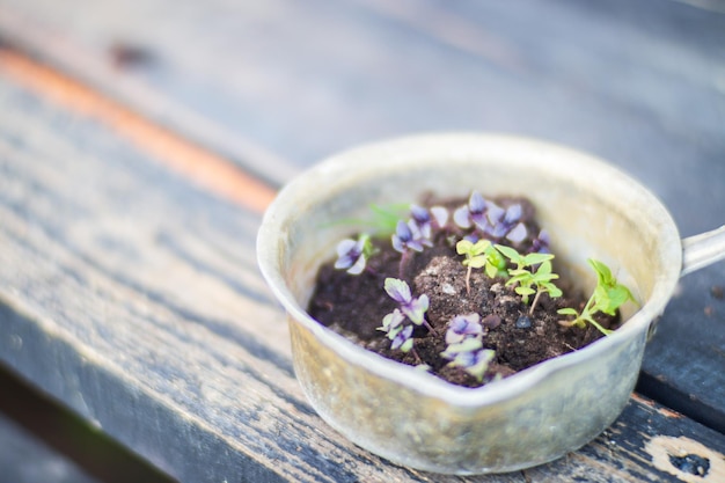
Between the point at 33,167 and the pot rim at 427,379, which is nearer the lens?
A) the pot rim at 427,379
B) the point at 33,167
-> A
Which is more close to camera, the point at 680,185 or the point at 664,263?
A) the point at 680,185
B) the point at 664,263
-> B
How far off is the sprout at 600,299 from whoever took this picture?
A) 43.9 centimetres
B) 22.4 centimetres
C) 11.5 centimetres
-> A
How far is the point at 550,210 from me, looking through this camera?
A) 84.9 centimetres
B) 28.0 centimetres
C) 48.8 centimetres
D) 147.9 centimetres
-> C
